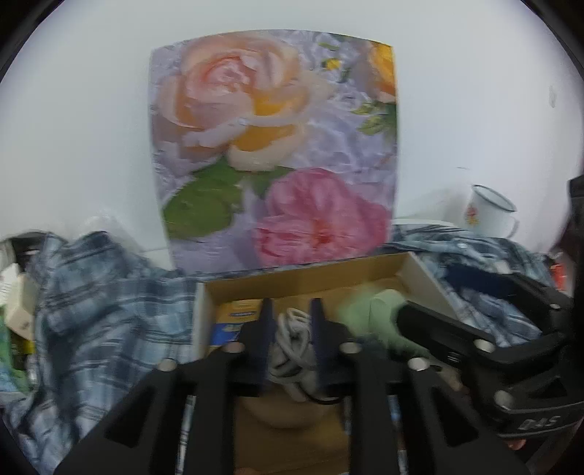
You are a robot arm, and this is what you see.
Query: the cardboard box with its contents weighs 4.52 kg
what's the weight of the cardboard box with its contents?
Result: it weighs 4.52 kg.
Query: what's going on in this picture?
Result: a black robot gripper is reaching over an open cardboard box of assorted items on a blue and white patterned cloth, with a floral panel standing behind it.
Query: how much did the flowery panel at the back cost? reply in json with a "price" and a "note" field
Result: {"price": null, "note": "can't tell the price from a photo"}
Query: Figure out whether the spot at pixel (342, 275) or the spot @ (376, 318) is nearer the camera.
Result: The spot @ (376, 318)
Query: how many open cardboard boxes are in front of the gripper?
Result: just one
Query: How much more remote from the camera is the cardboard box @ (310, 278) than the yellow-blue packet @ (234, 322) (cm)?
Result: 3.9 cm
